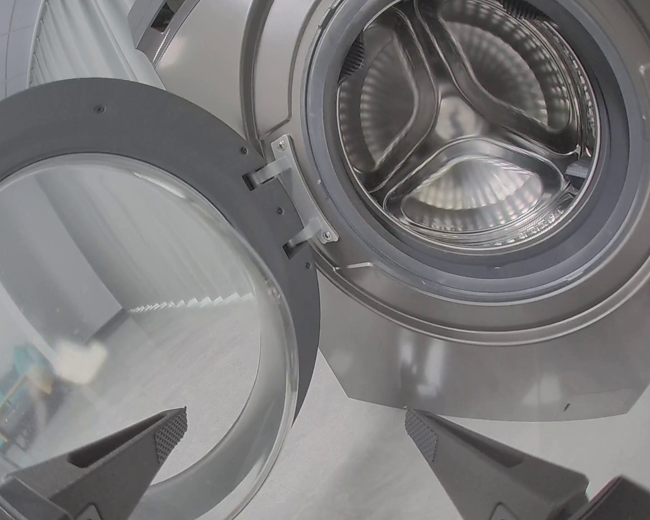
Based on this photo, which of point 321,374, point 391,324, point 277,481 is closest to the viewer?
point 391,324

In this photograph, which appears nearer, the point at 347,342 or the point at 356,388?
the point at 347,342

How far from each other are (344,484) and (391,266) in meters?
0.420

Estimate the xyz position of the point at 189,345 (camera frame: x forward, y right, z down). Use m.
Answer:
(1.081, -0.726, 0.448)

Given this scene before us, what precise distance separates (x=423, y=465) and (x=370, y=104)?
2.229ft

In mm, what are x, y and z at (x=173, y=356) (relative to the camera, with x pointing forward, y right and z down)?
(1043, -812, 510)

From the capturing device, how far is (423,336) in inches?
11.76

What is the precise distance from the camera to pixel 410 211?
0.487m

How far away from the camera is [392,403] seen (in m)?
0.424

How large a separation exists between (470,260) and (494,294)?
0.058 meters

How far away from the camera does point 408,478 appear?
306 mm

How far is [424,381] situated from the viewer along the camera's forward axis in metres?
0.347

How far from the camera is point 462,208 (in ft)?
1.405

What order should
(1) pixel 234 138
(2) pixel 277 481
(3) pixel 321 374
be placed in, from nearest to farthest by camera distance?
(1) pixel 234 138
(2) pixel 277 481
(3) pixel 321 374

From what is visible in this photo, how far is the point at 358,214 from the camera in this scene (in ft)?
0.855

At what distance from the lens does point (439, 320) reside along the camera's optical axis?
0.278 meters

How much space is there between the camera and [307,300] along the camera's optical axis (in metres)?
0.262

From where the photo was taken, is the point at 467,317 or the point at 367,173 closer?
the point at 467,317

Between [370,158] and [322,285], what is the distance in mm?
322

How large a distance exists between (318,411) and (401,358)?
0.308 metres

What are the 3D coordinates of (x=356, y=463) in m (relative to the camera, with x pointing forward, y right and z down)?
(0.364, 0.077, 0.396)

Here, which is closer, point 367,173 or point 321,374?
point 367,173

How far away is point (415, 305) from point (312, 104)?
24.8cm
